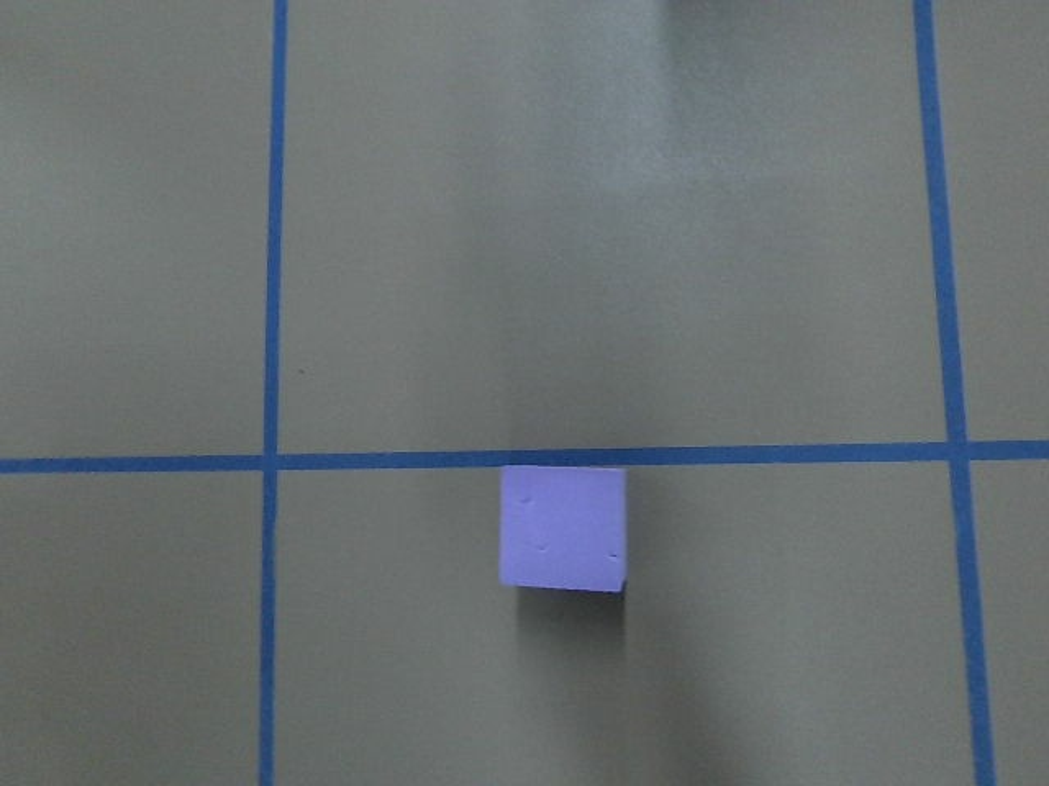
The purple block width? Looks like 6.5 centimetres.
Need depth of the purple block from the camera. Roughly 39.3 centimetres.
